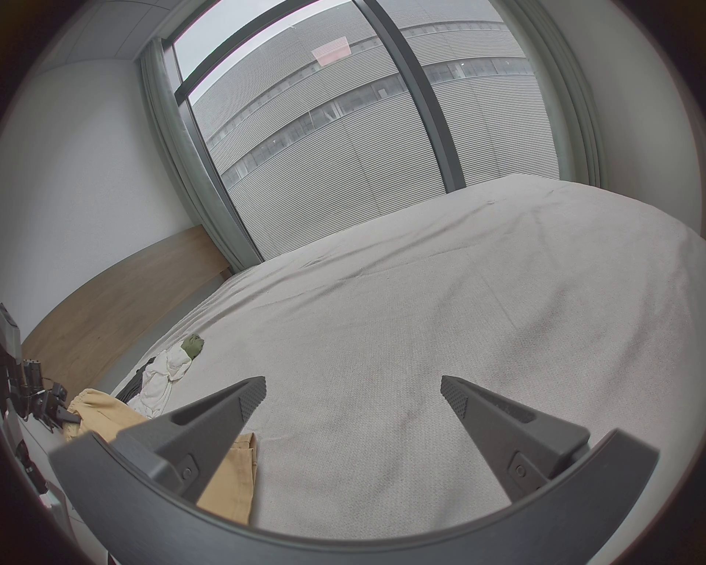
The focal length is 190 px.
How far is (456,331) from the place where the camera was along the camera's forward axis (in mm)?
185

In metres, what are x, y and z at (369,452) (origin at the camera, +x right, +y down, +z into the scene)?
(0.013, 0.131, 0.119)

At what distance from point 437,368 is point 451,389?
0.310 ft

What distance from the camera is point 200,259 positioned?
107.9 centimetres

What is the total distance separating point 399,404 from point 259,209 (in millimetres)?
1375

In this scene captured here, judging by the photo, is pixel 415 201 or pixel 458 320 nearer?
pixel 458 320

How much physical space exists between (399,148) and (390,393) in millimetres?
1151

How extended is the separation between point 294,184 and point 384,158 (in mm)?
558

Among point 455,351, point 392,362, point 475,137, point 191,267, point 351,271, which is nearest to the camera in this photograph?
point 455,351

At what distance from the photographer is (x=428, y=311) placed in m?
0.230

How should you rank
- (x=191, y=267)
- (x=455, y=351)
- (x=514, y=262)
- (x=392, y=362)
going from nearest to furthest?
1. (x=455, y=351)
2. (x=392, y=362)
3. (x=514, y=262)
4. (x=191, y=267)

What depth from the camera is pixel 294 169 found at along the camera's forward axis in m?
1.027

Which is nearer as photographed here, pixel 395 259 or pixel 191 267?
pixel 395 259

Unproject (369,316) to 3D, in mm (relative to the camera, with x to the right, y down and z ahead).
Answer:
(24, 46, 272)

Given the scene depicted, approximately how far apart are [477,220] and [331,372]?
466mm

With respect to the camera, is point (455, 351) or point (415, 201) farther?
point (415, 201)

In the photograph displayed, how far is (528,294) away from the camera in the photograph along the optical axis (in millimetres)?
172

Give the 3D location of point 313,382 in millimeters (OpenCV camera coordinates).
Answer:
(-46, 115, 207)

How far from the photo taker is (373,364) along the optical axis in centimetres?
19.8

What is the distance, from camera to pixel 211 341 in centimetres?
43.7

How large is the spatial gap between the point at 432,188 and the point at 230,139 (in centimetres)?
135.7

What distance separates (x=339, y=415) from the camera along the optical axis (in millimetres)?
158

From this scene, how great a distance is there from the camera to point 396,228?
0.609 meters
